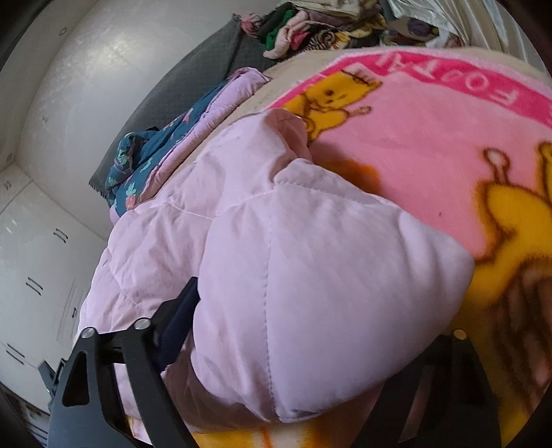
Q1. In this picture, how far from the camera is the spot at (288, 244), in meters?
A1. 0.074 m.

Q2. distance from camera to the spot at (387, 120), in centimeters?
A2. 17.5 cm.

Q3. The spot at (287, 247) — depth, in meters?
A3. 0.073 m.

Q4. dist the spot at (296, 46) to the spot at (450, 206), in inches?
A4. 55.7 in.

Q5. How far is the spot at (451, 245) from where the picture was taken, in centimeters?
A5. 6.1 cm.

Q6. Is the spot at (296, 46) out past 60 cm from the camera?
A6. Yes.

